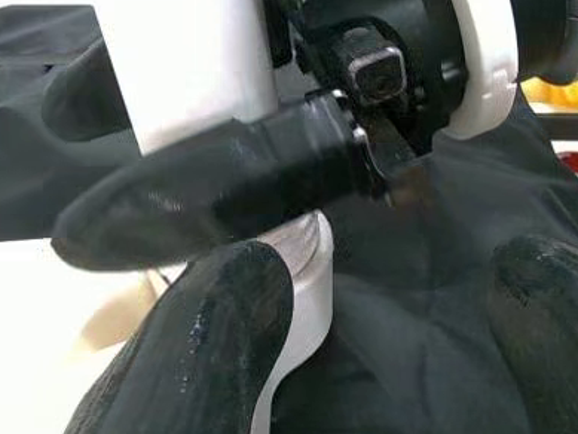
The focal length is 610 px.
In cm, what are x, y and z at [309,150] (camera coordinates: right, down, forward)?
(0.5, -1.4, 12.7)

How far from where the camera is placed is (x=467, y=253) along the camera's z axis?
21.7cm

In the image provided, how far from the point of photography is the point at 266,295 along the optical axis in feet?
0.298

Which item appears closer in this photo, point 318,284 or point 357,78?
point 357,78

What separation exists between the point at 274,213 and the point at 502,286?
0.055m

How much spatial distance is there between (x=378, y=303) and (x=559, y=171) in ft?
0.403

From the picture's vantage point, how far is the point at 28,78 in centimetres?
35.4

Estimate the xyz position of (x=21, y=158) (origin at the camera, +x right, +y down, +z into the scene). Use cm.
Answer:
(-12.2, -2.7, 28.6)

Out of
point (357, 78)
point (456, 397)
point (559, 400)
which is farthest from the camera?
point (456, 397)

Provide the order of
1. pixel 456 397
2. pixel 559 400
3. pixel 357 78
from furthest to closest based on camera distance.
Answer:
pixel 456 397, pixel 357 78, pixel 559 400

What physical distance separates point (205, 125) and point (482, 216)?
0.454 feet

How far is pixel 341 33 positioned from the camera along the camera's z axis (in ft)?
0.442

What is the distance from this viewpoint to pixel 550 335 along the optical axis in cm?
7.3

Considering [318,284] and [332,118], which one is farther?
[318,284]

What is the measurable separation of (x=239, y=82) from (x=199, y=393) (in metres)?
0.085

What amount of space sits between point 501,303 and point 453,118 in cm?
6.8

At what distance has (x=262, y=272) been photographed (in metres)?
0.092

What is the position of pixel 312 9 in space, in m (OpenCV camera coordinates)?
(0.005, -0.045, 0.133)

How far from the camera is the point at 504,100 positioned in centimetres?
13.9

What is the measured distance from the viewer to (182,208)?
12.6cm

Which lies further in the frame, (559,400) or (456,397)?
(456,397)

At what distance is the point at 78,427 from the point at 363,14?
0.104m

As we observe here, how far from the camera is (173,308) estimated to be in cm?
7.5
